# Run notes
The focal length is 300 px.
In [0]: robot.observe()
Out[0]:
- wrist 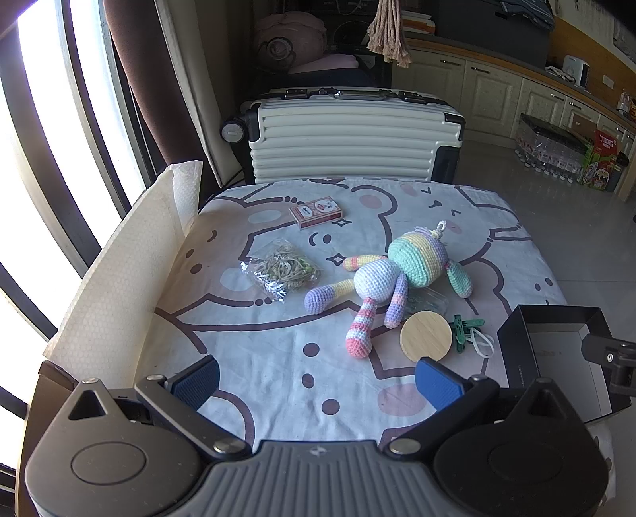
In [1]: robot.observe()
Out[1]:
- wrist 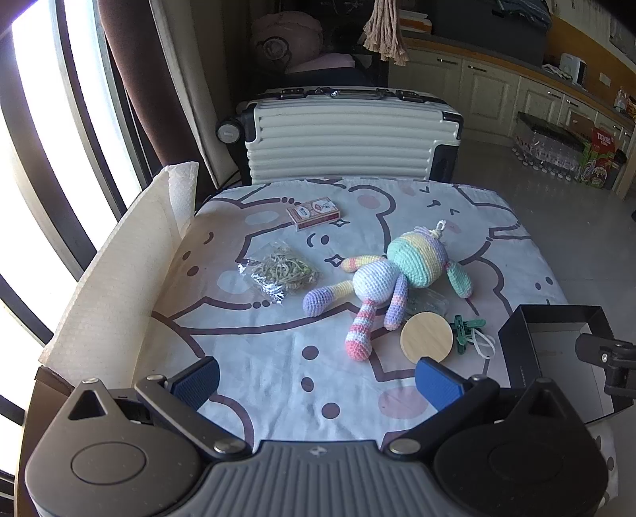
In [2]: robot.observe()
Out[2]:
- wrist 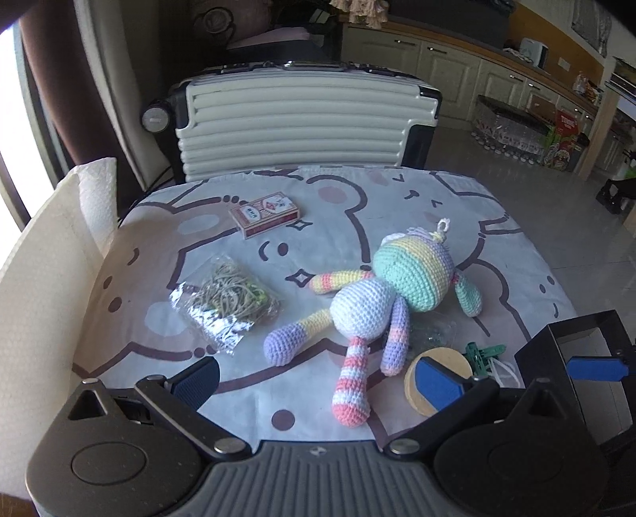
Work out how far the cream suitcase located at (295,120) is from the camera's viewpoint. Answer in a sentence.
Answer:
The cream suitcase located at (295,120) appears at a camera distance of 437 mm.
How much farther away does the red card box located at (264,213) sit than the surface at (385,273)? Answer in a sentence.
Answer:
The additional distance from the camera to the red card box located at (264,213), beyond the surface at (385,273), is 118 mm.
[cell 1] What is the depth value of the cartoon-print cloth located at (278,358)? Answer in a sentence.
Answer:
The distance between the camera and the cartoon-print cloth located at (278,358) comes out to 372 mm.
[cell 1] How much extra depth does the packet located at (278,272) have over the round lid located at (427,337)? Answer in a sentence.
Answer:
Behind the round lid located at (427,337), at a greater camera distance, sits the packet located at (278,272), by 83 mm.
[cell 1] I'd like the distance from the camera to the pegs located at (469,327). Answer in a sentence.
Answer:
The pegs located at (469,327) appear at a camera distance of 362 mm.
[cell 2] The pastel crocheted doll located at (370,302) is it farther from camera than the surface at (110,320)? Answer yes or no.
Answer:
no
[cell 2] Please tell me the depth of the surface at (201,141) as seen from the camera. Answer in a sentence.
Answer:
The distance from the camera to the surface at (201,141) is 430 mm.
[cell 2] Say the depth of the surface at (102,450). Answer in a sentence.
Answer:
The surface at (102,450) lies at roughly 49 mm from the camera.
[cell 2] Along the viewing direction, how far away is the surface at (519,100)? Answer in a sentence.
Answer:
The camera depth at the surface at (519,100) is 1107 mm.
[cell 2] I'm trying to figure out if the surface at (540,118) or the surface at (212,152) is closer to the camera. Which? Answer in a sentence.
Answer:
Between the surface at (540,118) and the surface at (212,152), the one that comes first in depth is the surface at (212,152).
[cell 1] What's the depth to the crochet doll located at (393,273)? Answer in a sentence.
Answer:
The camera sees the crochet doll located at (393,273) at a depth of 382 mm.
